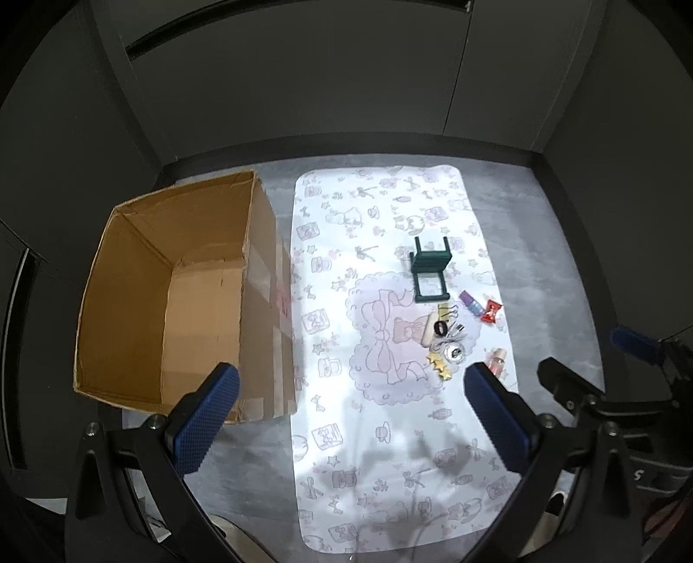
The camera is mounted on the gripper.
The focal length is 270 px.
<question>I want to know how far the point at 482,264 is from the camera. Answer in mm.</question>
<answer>It's 479 mm away.</answer>
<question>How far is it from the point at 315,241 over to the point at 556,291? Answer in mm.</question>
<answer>Somewhere around 523 mm.</answer>
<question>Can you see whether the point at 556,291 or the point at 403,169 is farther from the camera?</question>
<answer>The point at 403,169 is the more distant one.</answer>
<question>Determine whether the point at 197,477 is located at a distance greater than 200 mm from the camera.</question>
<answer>Yes</answer>
